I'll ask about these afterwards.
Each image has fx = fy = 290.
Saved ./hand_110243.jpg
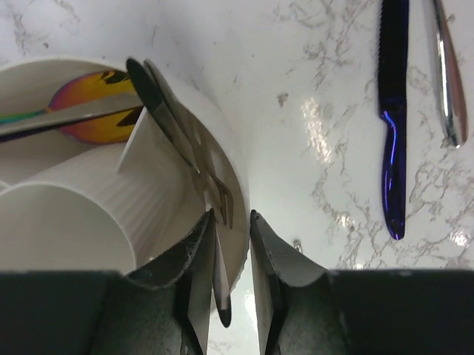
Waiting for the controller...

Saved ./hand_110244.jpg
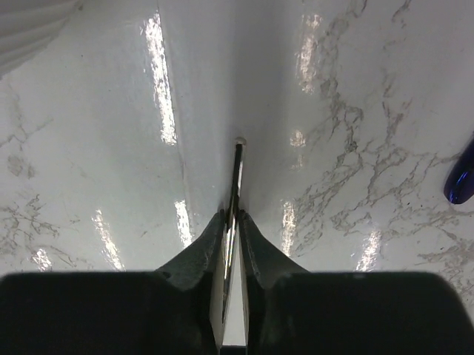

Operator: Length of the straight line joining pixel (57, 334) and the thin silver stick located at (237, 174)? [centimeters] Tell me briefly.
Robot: Looks like 10.8 cm.
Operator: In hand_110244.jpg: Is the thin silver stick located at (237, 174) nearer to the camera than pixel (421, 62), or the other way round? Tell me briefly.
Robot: That would be pixel (421, 62).
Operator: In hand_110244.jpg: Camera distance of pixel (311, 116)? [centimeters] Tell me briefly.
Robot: 11.8 cm or so.
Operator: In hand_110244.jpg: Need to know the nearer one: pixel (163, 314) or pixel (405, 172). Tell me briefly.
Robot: Looks like pixel (163, 314).
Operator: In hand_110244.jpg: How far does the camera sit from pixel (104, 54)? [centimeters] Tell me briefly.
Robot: The depth is 10.7 cm.
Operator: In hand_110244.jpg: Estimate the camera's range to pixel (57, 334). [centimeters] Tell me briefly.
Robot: Looks like 3.0 cm.
